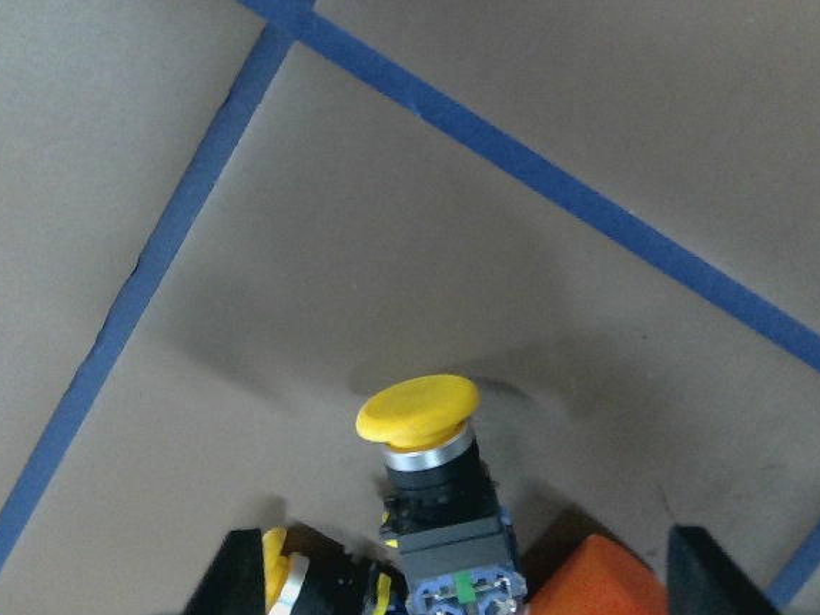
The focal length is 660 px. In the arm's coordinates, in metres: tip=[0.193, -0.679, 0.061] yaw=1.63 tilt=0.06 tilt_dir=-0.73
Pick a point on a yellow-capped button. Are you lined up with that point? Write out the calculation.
Yellow-capped button: at (418, 414)
Spot straight below the gripper: (464, 472)
Gap right in the image: about -0.014 m
Gap up in the image: about 0.019 m
Image right, in the arm's axes = (cos(yaw), sin(yaw)) = (cos(1.63), sin(1.63)) = (-0.059, 0.998)
Image up, in the arm's axes = (-sin(yaw), cos(yaw)) = (-0.998, -0.059)
Move = gap right * image right + gap up * image up = -0.014 * (-0.059, 0.998) + 0.019 * (-0.998, -0.059) = (-0.018, -0.015) m
Goal = tip + move = (0.193, -0.679) + (-0.018, -0.015) = (0.175, -0.694) m
Distance to move = sqrt((-0.018)^2 + (-0.015)^2) = 0.023 m
Lined up (within 0.02 m)? 0.023 >= 0.02, so no
